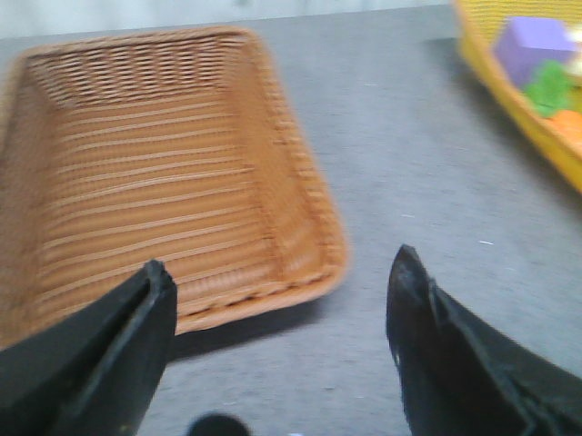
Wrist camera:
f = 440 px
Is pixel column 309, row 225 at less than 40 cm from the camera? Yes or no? yes
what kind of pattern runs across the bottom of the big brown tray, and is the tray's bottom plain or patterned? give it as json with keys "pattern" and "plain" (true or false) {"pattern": "parallel lines", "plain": false}
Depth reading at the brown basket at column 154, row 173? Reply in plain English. 40.7 cm.
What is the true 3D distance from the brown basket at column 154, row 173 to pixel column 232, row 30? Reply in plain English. approx 18.0 cm
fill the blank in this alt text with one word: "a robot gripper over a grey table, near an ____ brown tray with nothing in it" empty
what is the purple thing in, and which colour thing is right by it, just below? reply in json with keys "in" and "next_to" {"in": "yellow container", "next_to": "green thing"}
